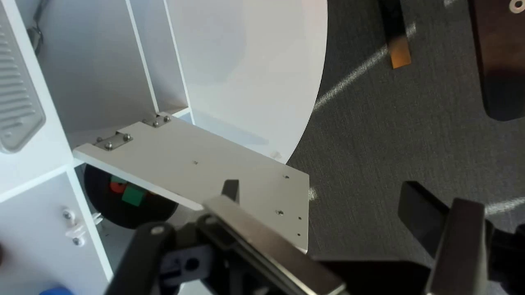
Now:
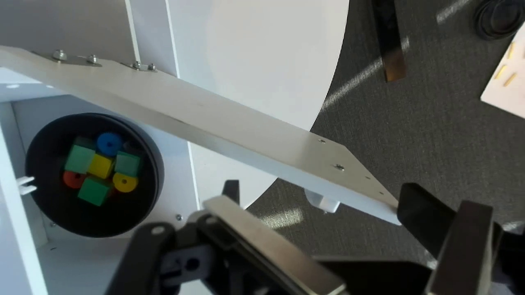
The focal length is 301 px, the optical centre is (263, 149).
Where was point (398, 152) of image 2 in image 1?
[406, 134]
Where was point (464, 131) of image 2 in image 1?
[472, 112]
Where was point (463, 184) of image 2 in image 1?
[471, 163]
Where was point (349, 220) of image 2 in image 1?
[359, 197]
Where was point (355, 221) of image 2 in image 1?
[365, 199]
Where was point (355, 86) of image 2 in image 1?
[362, 73]
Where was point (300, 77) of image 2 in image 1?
[288, 97]
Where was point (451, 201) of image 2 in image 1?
[459, 179]
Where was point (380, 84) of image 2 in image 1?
[387, 70]
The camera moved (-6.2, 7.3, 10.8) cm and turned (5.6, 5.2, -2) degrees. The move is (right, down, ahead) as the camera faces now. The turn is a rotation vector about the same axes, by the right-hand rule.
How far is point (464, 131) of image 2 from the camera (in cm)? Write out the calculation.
Match in image 1: (472, 112)
Lens distortion: small
With the camera's turn undone = (472, 112) rotated by (-5.6, -5.2, 2) degrees = (433, 149)
Shift in x = 433 - 464 = -31 px
Pixels from centre = 433 - 263 = 170 px
Depth = (focal length × move right - pixels from centre × move ahead) / shift = (301 × (-6.2) - 170 × 10.8) / (-31) = (-1866.2 - 1836) / (-31) = -3702.2 / (-31) = 119.4 cm
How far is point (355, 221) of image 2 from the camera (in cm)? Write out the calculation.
Match in image 1: (365, 199)
Lens distortion: small
With the camera's turn undone = (365, 199) rotated by (-5.6, -5.2, 2) degrees = (335, 231)
Shift in x = 335 - 355 = -20 px
Pixels from centre = 335 - 263 = 72 px
Depth = (focal length × move right - pixels from centre × move ahead) / shift = (301 × (-6.2) - 72 × 10.8) / (-20) = (-1866.2 - 777.6) / (-20) = -2643.8 / (-20) = 132.2 cm
